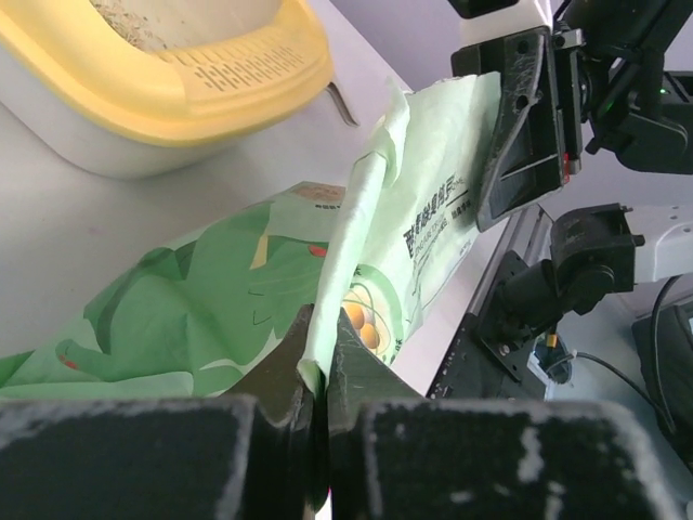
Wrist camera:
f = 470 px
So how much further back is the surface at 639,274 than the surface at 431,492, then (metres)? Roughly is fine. 0.41 m
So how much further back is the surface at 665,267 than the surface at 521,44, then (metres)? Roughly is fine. 0.15 m
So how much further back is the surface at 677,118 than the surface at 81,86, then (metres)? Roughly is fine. 0.10 m
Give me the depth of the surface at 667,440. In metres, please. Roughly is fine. 0.61 m
